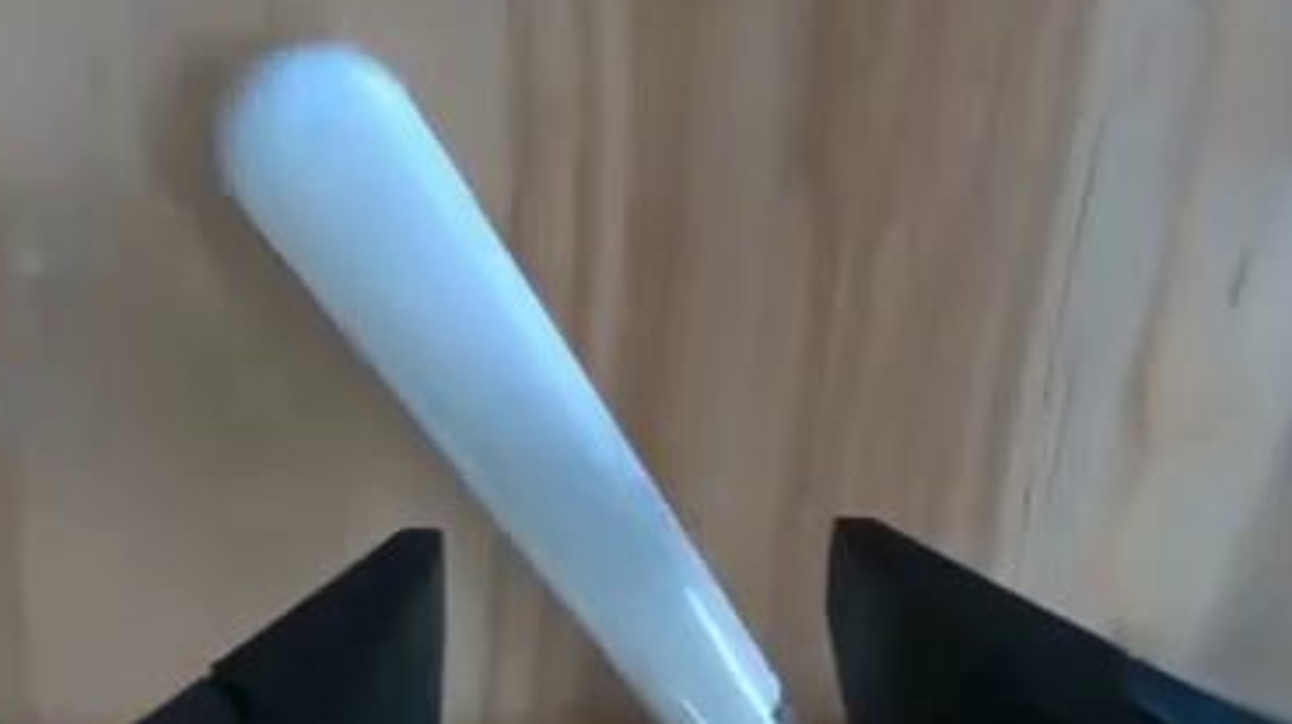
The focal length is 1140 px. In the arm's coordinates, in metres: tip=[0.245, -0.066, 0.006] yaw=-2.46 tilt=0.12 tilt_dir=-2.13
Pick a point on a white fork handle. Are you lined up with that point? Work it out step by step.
White fork handle: at (481, 414)
Spot straight below the gripper: (622, 520)
Offset right in the picture ≈ -0.015 m
Offset up in the picture ≈ 0.012 m
Picture right, in the arm's axes = (cos(yaw), sin(yaw)) = (cos(-2.46), sin(-2.46)) = (-0.777, -0.630)
Picture up, in the arm's axes = (-sin(yaw), cos(yaw)) = (0.630, -0.777)
Move = offset right · picture right + offset up · picture up = -0.015 · (-0.777, -0.630) + 0.012 · (0.630, -0.777) = (0.019, 0.000) m
New position = tip + move = (0.245, -0.066) + (0.019, 0.000) = (0.264, -0.066) m
Distance to move = √(0.019² + 0.000²) = 0.019 m
Lined up (within 0.02 m)? 0.019 < 0.02, so yes
